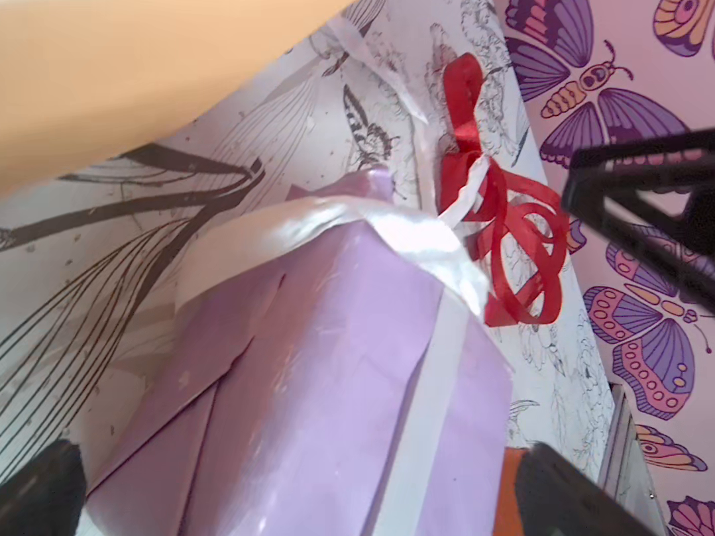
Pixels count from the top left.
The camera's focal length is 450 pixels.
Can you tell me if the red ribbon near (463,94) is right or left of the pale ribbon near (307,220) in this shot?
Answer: right
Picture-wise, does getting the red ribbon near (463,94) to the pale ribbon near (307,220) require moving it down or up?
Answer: down
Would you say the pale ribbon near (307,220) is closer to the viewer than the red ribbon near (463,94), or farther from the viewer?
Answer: closer
